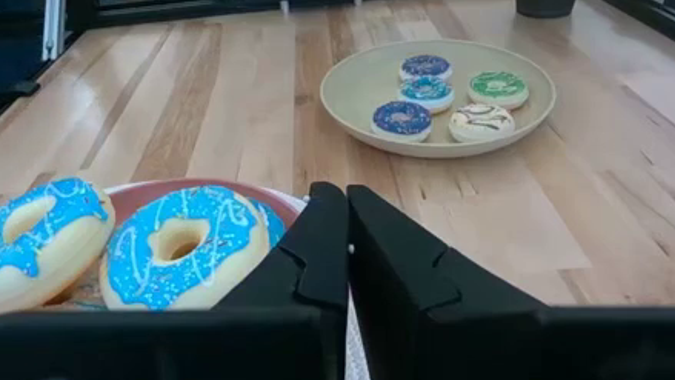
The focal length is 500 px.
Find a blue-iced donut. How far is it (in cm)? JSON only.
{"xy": [34, 245], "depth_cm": 22.8}
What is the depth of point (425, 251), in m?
0.073
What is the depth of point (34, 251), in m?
0.225
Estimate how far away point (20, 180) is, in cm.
42.4
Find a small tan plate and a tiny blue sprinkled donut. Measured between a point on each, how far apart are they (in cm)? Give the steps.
Small tan plate: at (362, 83), depth ≈ 49.2 cm
Tiny blue sprinkled donut: at (403, 119), depth ≈ 41.0 cm
Gap in the image plane ≈ 4.2 cm
Depth gap = 49.2 - 41.0 = 8.2 cm
Straight-line distance = √(gap in the image plane² + depth gap²) = √(4.2² + 8.2²) = 9.2 cm
